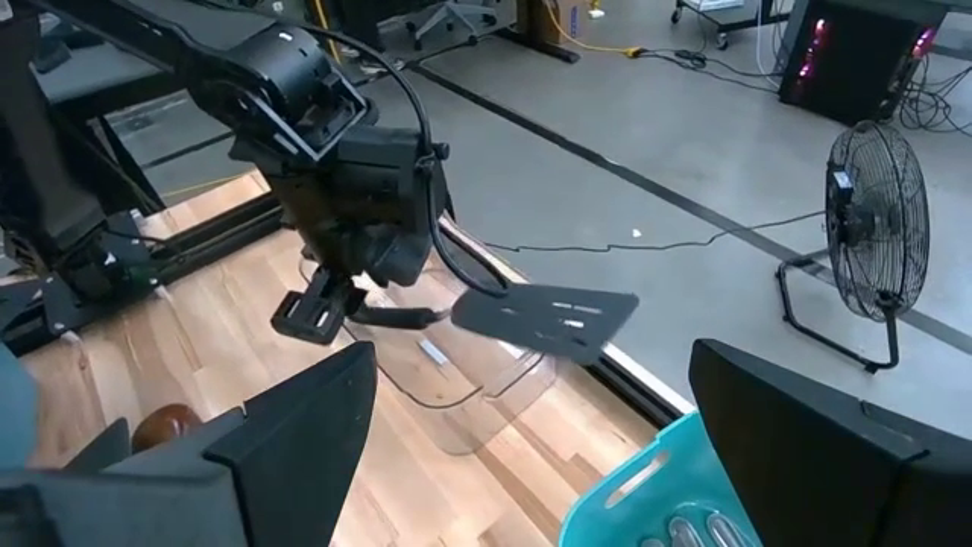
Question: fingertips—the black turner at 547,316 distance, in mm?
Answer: 309 millimeters.

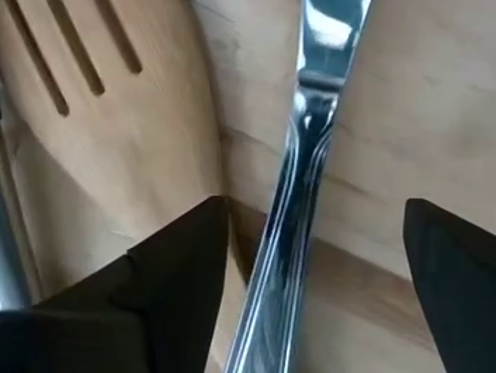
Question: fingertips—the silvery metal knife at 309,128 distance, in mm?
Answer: 25 millimeters.

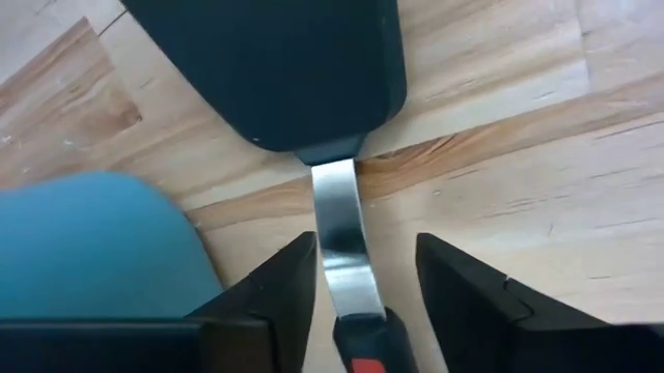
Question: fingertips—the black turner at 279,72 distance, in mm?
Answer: 61 millimeters.

